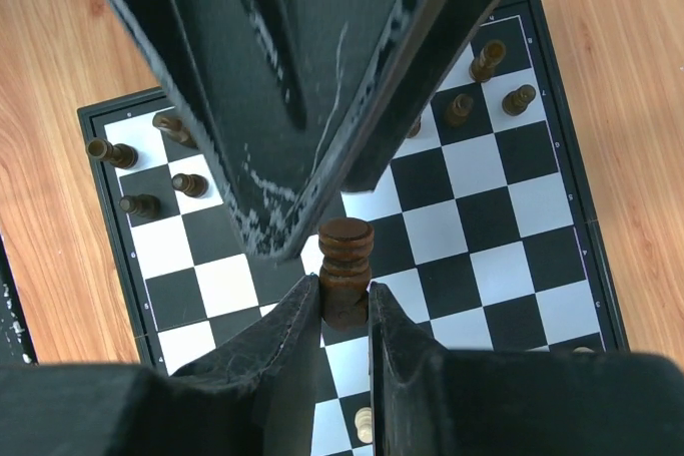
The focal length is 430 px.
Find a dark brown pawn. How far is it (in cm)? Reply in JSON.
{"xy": [120, 154], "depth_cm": 27.2}
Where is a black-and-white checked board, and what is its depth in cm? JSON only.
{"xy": [489, 257], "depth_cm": 28.1}
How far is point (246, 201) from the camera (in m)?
0.092
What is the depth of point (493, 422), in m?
0.031
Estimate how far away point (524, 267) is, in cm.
28.1
